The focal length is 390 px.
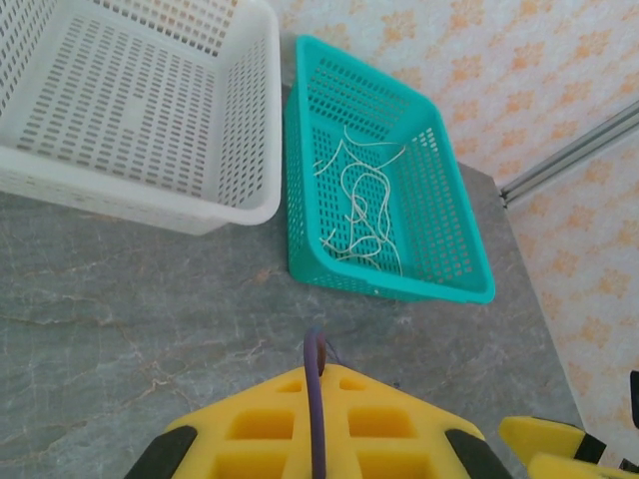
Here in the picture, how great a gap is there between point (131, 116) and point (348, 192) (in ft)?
0.968

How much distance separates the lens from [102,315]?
330 mm

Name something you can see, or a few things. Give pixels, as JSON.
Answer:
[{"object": "thin dark purple wire", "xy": [316, 352]}]

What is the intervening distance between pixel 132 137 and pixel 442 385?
471mm

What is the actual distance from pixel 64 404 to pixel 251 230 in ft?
0.785

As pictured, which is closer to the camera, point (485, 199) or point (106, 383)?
point (106, 383)

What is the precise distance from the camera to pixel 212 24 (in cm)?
50.5

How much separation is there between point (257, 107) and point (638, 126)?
28.11 inches

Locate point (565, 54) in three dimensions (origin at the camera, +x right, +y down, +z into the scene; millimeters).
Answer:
(396, -294, 613)

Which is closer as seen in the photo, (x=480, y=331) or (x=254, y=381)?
(x=254, y=381)

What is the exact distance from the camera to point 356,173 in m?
0.600

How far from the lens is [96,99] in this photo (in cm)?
41.5

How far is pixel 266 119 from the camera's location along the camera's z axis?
1.322ft

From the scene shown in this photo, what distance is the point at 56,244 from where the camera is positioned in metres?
0.336

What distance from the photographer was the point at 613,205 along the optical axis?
0.728 meters

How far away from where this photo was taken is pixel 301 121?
0.423 m

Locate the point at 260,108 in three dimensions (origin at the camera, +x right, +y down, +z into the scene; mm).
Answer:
(-59, -143, 423)

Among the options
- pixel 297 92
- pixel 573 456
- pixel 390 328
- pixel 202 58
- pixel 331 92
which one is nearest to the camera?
pixel 573 456
